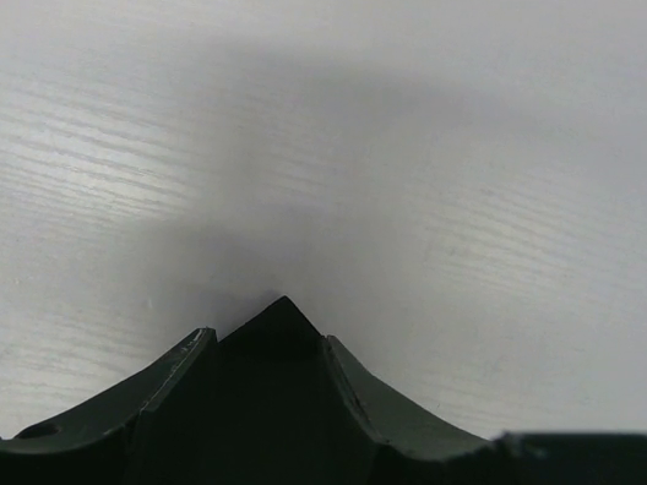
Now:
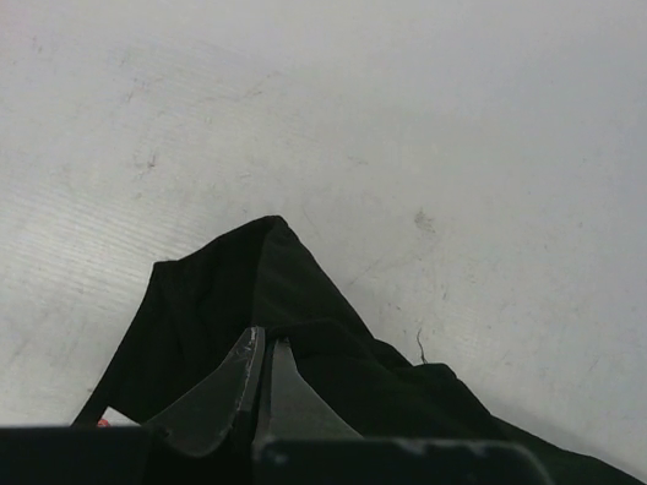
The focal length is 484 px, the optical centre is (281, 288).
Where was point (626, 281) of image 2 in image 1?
out of view
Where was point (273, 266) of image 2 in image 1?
out of view
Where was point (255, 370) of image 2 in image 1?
on the gripper
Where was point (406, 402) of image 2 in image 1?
out of view
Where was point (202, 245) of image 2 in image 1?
out of view
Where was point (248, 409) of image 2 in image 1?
on the gripper
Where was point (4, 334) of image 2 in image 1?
out of view
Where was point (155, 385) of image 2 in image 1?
out of view
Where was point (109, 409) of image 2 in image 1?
out of view
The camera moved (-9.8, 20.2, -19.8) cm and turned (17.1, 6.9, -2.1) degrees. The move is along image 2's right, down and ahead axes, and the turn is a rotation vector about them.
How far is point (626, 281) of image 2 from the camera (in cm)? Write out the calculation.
Same point in image 1: out of view, so can't triangulate
Estimated depth ~ 39.2 cm
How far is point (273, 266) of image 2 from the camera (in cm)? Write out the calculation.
Same point in image 1: out of view, so can't triangulate
Estimated depth ~ 31.1 cm
